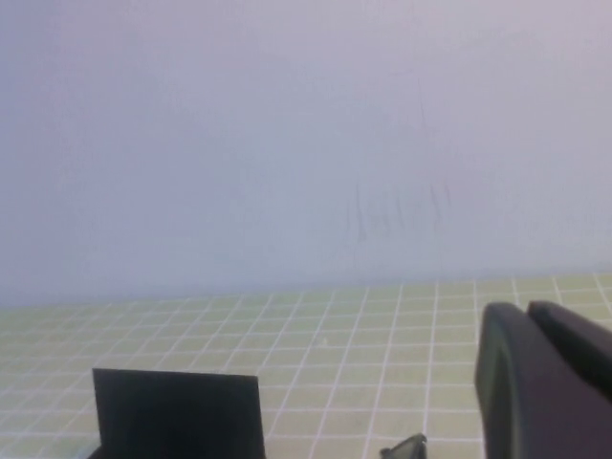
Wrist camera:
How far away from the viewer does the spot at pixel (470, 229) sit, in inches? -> 29.8 in
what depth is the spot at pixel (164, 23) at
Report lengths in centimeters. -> 75.5 cm
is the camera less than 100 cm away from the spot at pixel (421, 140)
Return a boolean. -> true
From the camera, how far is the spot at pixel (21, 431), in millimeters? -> 647 mm
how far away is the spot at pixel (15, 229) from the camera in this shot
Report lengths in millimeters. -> 952 mm
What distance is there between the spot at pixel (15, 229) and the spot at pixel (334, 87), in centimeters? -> 58.0 cm
